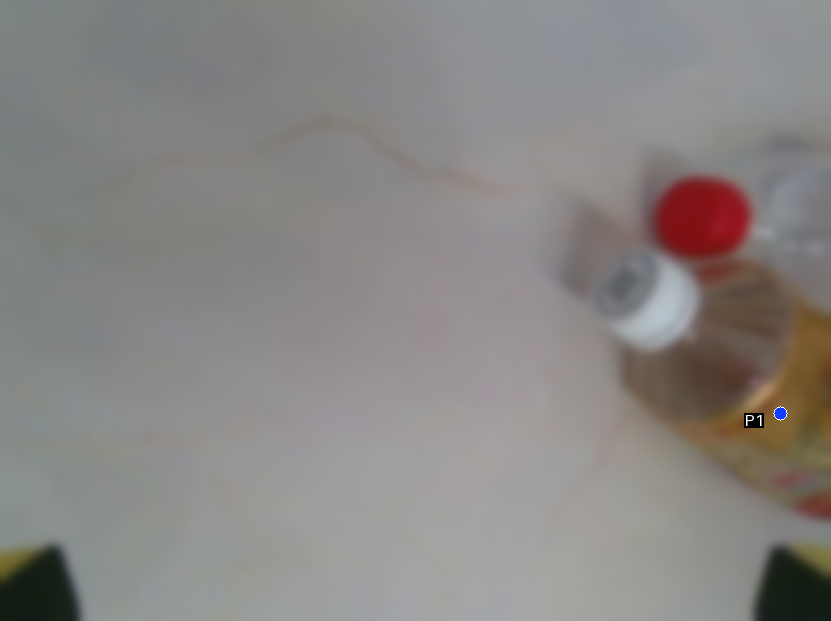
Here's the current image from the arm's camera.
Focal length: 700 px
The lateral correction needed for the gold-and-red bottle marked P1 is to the right.
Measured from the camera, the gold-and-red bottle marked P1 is 23.4 centimeters away.
